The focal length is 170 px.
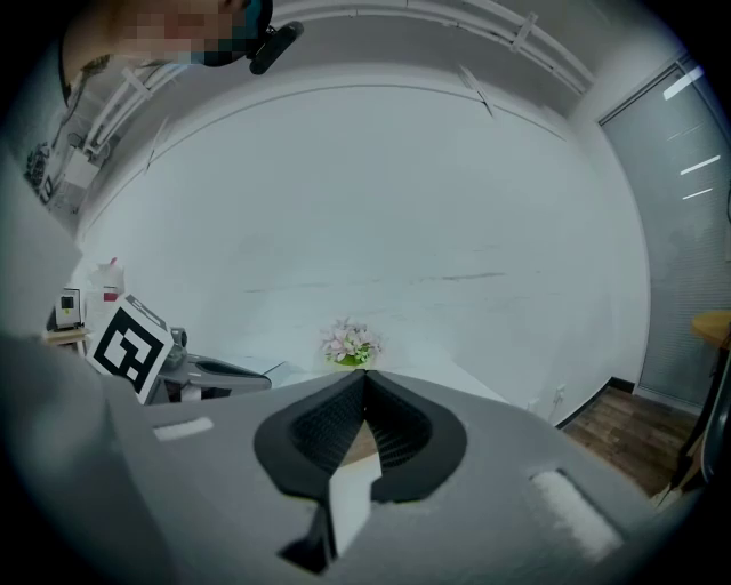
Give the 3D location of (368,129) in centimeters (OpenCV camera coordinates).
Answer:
(0.8, -68.6, 58.0)

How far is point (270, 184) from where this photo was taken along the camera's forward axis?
57.2 centimetres

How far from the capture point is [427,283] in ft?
1.860

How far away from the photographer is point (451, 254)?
569mm

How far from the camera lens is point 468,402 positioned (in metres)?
0.064

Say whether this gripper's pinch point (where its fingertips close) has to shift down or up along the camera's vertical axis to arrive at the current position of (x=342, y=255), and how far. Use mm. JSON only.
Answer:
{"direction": "up", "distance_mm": 170}

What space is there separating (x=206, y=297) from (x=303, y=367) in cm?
50.3

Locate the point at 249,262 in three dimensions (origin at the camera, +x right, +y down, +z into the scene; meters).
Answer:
(-0.434, -0.104, 0.567)

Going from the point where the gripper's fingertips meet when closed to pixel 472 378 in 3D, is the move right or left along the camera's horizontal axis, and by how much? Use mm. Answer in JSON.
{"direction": "right", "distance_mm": 311}

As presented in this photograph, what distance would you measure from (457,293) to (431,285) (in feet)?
0.338

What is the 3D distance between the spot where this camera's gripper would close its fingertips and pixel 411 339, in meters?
0.496

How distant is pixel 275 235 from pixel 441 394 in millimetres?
664

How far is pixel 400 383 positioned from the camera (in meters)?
0.091

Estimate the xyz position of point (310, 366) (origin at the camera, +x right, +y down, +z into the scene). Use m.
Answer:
(-0.197, 0.267, 0.561)

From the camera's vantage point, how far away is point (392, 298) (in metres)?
0.567

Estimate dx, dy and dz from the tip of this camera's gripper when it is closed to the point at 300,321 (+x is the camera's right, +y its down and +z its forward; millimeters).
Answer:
(-217, 55, 458)

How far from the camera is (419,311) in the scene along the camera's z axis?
0.565 m

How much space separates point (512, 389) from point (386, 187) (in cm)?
97.2

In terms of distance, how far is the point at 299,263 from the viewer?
0.569 metres

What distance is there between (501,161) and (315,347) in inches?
45.40

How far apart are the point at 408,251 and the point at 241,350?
719mm

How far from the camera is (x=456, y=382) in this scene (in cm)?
41.8
